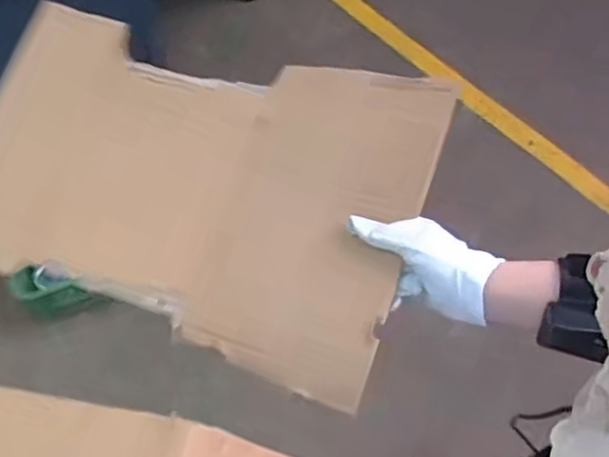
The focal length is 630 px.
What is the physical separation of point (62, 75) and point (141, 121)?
10.1cm

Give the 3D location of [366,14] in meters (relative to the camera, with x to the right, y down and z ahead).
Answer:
(0.215, -0.736, 2.144)

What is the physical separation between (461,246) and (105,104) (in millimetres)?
403

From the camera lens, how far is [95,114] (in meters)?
0.67

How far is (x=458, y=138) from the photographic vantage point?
180.4 cm

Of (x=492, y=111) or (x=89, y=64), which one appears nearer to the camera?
(x=89, y=64)

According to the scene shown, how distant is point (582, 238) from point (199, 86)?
128.3 centimetres

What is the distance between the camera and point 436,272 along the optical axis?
20.09 inches

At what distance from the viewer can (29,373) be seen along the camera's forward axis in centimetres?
181.4

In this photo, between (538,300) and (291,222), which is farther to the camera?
(291,222)

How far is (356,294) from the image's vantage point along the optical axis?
55.1 centimetres

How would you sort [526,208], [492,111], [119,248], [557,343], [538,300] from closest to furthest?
1. [557,343]
2. [538,300]
3. [119,248]
4. [526,208]
5. [492,111]

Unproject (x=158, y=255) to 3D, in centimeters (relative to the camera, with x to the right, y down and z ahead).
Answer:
(-14.4, 2.7, 62.2)

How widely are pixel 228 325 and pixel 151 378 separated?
1.00 meters

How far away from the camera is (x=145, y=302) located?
2.070 ft

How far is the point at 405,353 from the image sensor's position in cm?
131.4

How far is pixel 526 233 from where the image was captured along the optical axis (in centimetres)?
166.8

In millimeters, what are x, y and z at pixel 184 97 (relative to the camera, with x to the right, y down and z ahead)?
(-131, -142, 679)

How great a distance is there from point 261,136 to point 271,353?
0.23 meters

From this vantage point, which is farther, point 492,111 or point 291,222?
point 492,111

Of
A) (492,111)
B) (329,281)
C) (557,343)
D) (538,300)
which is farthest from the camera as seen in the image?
(492,111)

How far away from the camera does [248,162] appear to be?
64.7 cm

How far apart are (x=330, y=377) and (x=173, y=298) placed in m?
0.18
